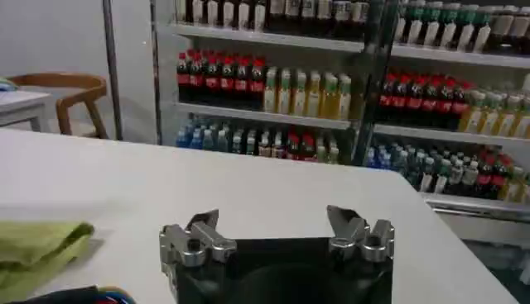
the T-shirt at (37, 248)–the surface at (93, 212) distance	0.1 m
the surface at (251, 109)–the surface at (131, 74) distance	1.1 m
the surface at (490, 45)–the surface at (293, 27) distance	0.9 m
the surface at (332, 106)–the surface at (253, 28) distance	0.5 m
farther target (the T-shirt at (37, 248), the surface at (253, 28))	The surface at (253, 28)
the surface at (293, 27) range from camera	1.2 m
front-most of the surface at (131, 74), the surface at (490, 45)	The surface at (490, 45)
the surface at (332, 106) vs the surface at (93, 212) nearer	The surface at (93, 212)
